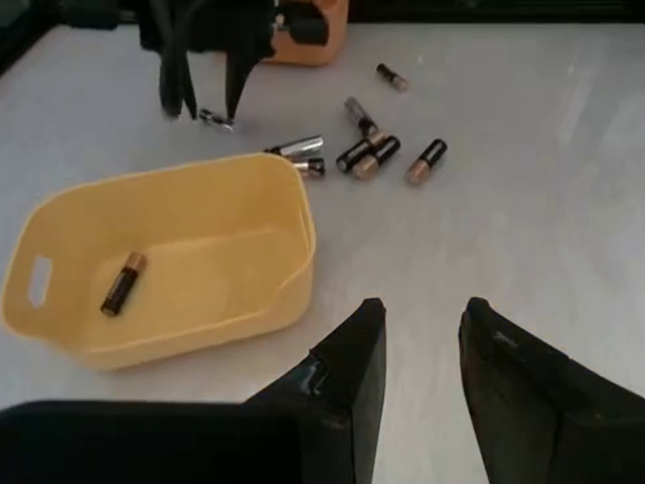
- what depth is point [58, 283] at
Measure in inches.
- About 10.9 in.
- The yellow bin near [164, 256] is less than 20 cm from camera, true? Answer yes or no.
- no
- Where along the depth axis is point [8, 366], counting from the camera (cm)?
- About 26.9 cm.
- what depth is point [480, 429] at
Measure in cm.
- Around 8.3 cm.
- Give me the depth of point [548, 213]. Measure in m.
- Somewhere near 0.305 m.
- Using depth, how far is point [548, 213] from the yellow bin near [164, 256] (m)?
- The distance is about 0.273 m.
